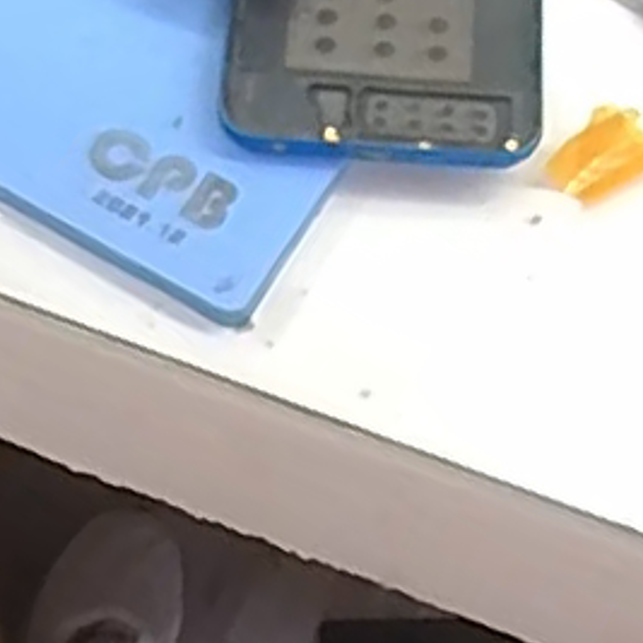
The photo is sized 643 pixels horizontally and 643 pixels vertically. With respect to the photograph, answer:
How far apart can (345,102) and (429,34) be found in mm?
29

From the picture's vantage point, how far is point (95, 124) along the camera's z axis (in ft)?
1.05

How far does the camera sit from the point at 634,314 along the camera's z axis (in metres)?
0.32

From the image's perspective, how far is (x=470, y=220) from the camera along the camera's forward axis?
1.064 feet

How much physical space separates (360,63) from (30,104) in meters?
0.08

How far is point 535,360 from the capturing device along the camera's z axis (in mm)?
311

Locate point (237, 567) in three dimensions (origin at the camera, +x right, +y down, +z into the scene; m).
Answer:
(-0.065, 0.190, 1.042)

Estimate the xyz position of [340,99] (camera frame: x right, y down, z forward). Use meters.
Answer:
(0.005, -0.053, 0.325)

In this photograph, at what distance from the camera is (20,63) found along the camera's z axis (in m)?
0.33

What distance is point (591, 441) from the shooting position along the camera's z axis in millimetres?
304

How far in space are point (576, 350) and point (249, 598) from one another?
0.76 meters

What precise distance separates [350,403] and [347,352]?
13 mm

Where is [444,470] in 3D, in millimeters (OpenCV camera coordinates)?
(28, 34, 307)

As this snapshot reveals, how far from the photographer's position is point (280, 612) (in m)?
1.04

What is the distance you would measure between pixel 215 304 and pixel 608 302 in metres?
0.09

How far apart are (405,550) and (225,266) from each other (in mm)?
104

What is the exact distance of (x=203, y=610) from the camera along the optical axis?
1.02 meters

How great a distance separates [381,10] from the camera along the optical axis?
0.34 meters
